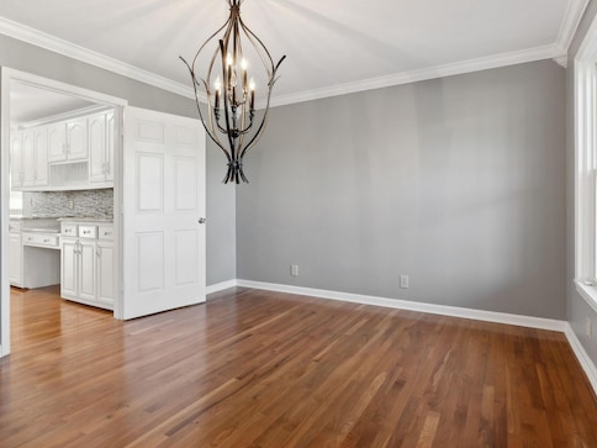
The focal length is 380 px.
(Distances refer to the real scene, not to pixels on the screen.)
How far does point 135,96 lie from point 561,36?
13.2 ft

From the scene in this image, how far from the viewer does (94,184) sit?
4.83 metres

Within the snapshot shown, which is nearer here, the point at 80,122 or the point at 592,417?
the point at 592,417

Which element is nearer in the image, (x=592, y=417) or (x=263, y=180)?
(x=592, y=417)

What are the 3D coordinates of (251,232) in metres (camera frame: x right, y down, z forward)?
(-0.68, 0.12, 5.35)

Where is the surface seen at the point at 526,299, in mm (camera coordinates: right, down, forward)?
(2145, 708, 3735)

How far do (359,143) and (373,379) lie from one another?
2.78 meters

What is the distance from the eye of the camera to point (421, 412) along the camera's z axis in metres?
2.19

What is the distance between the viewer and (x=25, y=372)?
102 inches

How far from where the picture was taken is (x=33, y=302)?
14.7 feet

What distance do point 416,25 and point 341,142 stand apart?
1.75 metres

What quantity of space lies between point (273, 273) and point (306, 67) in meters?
2.66

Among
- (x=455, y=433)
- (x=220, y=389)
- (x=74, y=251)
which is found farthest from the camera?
(x=74, y=251)

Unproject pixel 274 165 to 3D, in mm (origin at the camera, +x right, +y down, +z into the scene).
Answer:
(-336, -791, 5144)

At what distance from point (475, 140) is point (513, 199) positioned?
0.69 metres

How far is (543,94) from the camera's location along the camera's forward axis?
11.8ft

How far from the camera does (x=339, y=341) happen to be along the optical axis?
331 centimetres

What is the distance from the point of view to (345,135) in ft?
15.1

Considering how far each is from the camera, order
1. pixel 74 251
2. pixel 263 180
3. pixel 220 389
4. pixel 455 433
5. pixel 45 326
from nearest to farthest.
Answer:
1. pixel 455 433
2. pixel 220 389
3. pixel 45 326
4. pixel 74 251
5. pixel 263 180

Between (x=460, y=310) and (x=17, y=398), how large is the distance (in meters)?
3.81

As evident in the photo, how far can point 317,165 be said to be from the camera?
15.8 feet

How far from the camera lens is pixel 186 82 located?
14.3 feet

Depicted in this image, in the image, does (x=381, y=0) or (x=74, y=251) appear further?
(x=74, y=251)
